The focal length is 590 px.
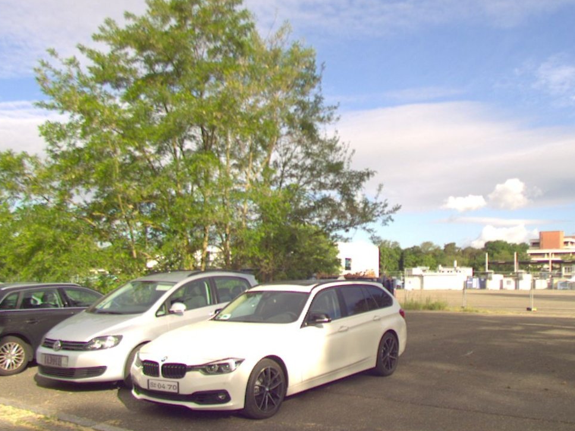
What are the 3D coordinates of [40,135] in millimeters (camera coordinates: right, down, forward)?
(-7414, -2311, 18700)

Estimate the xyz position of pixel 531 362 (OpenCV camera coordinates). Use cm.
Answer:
(408, 238, 949)

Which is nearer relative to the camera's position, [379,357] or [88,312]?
[379,357]

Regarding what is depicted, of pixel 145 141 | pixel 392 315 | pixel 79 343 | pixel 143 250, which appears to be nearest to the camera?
pixel 79 343

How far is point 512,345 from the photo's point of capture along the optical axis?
1155 cm

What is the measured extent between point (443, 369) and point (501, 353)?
2.28 m

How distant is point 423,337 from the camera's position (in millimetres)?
13314

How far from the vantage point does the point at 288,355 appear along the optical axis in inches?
262

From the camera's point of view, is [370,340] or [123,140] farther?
[123,140]

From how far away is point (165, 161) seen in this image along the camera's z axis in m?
18.5

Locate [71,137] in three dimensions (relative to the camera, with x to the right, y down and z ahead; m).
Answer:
(-5.68, -1.99, 16.35)

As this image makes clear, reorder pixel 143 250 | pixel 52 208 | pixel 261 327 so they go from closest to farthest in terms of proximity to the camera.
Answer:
pixel 261 327 < pixel 52 208 < pixel 143 250

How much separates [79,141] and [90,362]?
9.65 meters

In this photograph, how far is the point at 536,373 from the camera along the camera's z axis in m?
8.53

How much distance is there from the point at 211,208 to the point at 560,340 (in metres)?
8.49

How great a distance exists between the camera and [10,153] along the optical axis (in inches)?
625

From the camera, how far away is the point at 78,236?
1548 centimetres

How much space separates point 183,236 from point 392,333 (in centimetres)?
786

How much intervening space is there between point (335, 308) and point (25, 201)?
1147 centimetres

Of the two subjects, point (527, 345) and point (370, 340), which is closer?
point (370, 340)

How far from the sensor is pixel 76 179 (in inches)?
635

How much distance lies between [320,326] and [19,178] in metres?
11.5

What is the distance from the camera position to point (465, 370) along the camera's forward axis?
8.89 metres
